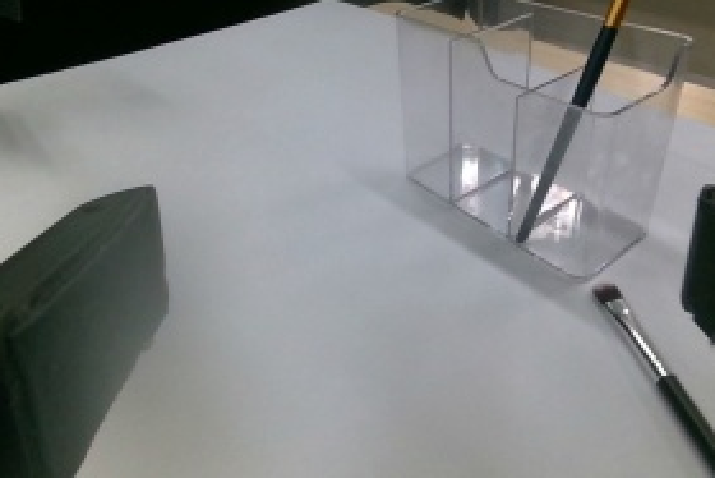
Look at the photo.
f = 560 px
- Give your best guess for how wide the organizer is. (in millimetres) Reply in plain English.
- The width of the organizer is 130 millimetres.
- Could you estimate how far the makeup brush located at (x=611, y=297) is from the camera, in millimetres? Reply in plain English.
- Looking through the camera, the makeup brush located at (x=611, y=297) is about 235 millimetres away.
